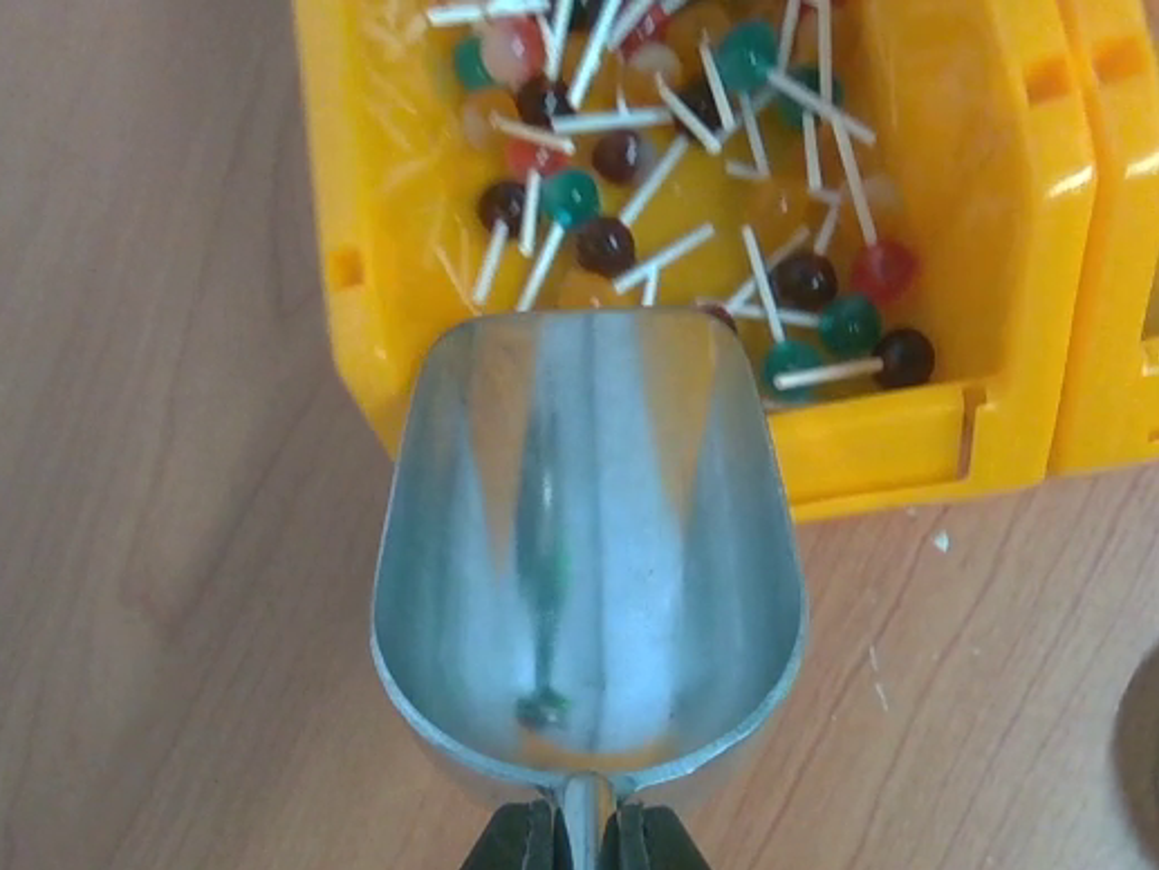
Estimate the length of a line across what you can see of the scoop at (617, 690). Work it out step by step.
Actual size: about 4.8 cm
Opposite edges: (388, 690), (785, 690)
Size in the image = 785 - 388 = 397 px
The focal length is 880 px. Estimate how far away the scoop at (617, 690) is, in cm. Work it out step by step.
Depth = focal length * actual size / size in the image = 880 * 4.8 / 397 = 10.6 cm
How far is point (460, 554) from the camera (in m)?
0.120
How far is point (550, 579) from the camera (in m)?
0.117
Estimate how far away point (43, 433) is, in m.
0.246
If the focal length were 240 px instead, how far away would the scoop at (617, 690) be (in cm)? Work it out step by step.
Depth = focal length * actual size / size in the image = 240 * 4.8 / 397 = 2.9 cm
